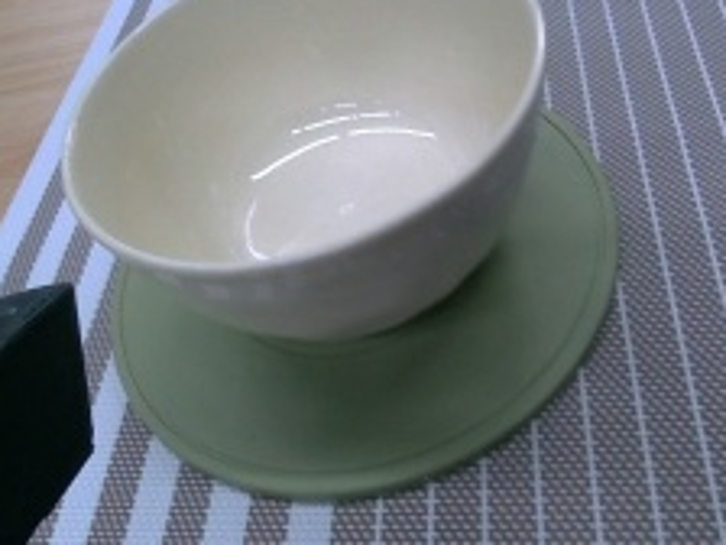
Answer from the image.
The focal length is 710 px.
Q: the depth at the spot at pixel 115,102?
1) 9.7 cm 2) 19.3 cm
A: 2) 19.3 cm
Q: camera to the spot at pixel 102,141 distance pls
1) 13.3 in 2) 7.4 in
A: 2) 7.4 in
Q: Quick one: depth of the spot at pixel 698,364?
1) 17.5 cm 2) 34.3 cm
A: 1) 17.5 cm
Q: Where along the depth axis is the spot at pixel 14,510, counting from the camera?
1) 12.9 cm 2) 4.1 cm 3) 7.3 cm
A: 3) 7.3 cm
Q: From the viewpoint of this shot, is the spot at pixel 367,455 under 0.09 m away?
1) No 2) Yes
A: 1) No
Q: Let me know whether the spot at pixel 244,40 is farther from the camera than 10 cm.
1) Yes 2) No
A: 1) Yes
